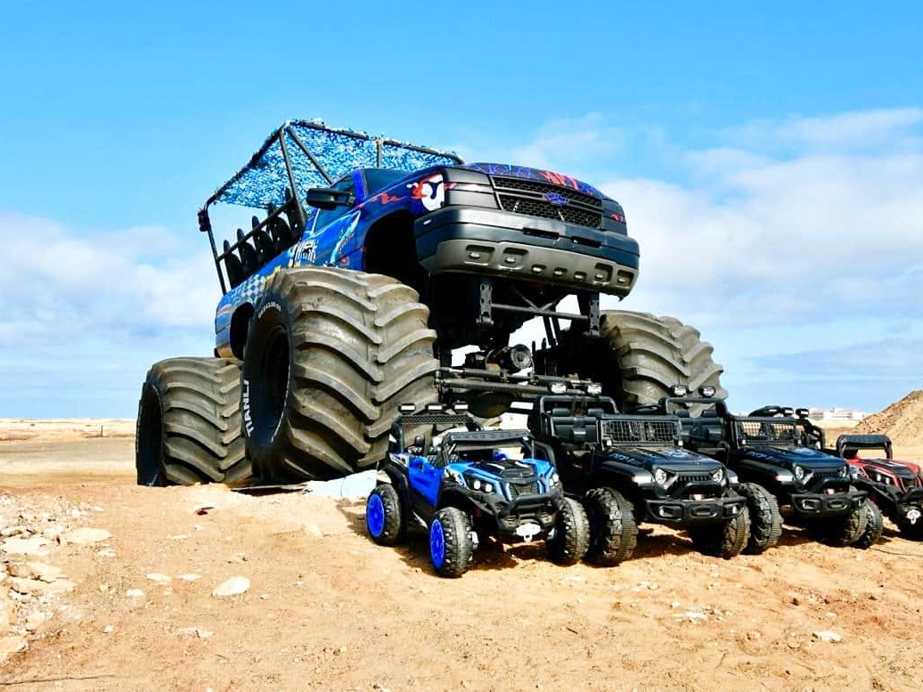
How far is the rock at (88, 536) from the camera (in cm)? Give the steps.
Edge pixels: (60, 535), (109, 538)
Actual size ≈ 35.4 cm
Size in the image = √((109 − 60)² + (538 − 535)²) = 49 px
Focal length ≈ 860 px
Distance from the camera = focal length × actual size / size in the image = 860 × 35.4 / 49 = 621.3 cm
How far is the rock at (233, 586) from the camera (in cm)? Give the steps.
Edge pixels: (212, 592), (250, 583)
Actual size ≈ 25.0 cm
Size in the image = √((250 − 212)² + (592 − 583)²) = 39 px
Distance from the camera = focal length × actual size / size in the image = 860 × 25.0 / 39 = 551.3 cm
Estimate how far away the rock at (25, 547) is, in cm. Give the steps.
Edge pixels: (0, 546), (49, 546)
Actual size ≈ 33.7 cm
Size in the image = 49 − 0 = 49 px
Distance from the camera = focal length × actual size / size in the image = 860 × 33.7 / 49 = 591.5 cm
